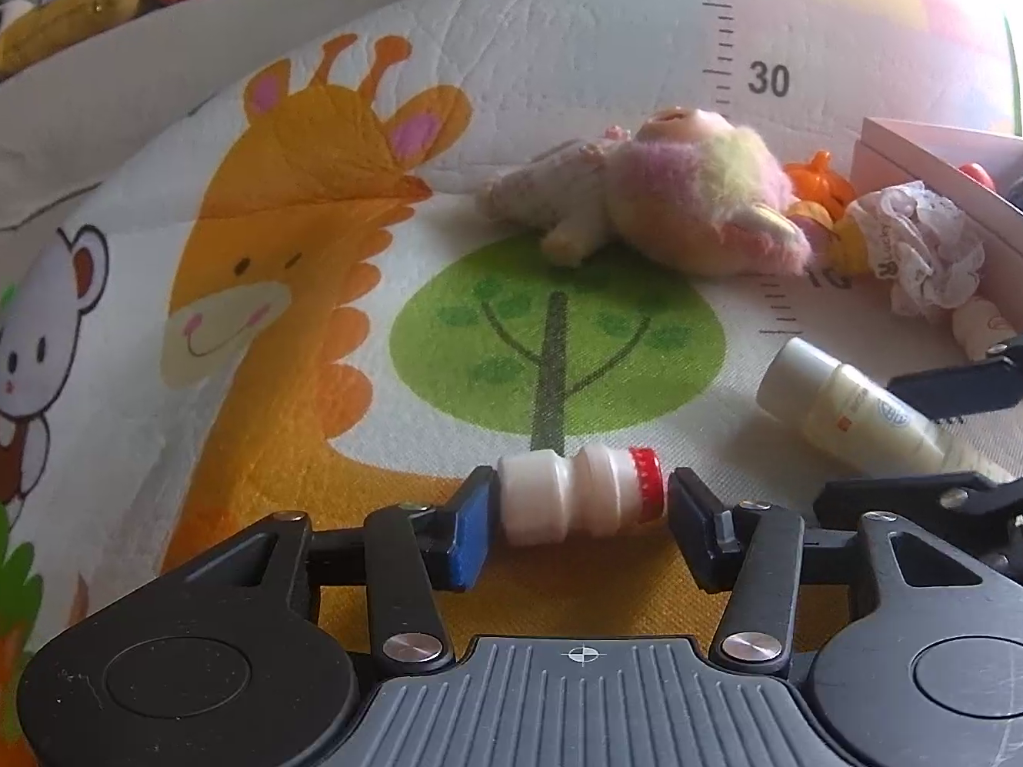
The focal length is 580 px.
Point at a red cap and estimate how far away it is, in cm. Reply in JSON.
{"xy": [647, 475], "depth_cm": 14.0}
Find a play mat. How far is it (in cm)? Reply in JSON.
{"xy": [579, 34], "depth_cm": 33.9}
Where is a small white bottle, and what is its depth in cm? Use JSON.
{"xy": [579, 495], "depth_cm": 13.6}
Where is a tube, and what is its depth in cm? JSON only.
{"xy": [848, 410], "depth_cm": 16.3}
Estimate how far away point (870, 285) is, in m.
0.274
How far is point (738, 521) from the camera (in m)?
0.105
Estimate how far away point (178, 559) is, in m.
0.145
